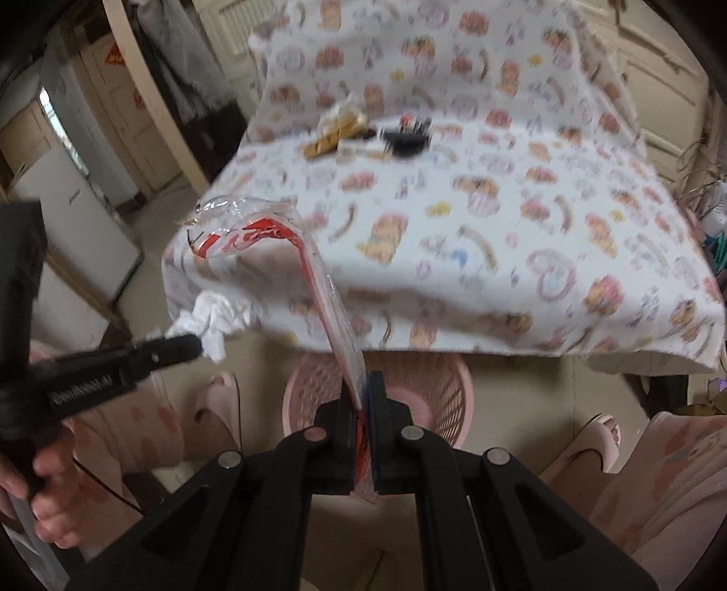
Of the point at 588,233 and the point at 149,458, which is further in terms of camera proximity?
the point at 149,458

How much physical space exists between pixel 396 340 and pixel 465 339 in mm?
62

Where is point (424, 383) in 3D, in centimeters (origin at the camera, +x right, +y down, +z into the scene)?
(11.4, 13.9, 48.5)

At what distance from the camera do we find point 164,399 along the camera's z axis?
0.325 metres

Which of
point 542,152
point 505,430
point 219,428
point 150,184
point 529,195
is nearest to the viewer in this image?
point 529,195

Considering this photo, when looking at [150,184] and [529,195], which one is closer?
[529,195]

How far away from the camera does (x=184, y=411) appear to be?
1.955 ft

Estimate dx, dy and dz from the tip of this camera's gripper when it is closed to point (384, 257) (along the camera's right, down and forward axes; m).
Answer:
(0.013, -0.067, 0.040)

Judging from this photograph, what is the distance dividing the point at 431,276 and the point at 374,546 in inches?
20.24

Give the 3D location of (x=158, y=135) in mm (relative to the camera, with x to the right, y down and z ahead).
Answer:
(-1493, -1262, 1337)

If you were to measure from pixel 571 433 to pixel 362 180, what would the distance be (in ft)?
1.920

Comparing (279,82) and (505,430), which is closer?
(279,82)

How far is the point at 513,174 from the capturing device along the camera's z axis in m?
0.197

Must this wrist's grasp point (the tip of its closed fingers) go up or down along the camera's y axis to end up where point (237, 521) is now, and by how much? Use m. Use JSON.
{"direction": "down", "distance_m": 0.017}

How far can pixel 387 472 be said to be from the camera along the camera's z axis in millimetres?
64

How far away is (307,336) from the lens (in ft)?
0.890

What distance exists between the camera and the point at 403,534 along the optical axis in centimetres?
38.2

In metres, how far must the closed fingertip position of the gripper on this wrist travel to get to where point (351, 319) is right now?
0.125

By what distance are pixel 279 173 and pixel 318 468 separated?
28.9 centimetres

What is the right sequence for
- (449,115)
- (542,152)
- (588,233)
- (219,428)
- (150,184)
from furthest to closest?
(150,184) → (219,428) → (449,115) → (542,152) → (588,233)

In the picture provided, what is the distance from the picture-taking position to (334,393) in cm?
45.8

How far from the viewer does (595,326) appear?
0.139 metres

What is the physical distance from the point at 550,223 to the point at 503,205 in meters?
0.038

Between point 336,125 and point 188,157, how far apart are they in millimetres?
435

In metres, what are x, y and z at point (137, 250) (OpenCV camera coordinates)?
(-1.155, -0.289, 1.067)

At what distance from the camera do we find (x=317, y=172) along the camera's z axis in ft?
0.823

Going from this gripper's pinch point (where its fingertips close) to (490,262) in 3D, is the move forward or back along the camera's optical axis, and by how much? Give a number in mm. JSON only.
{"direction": "forward", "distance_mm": 22}
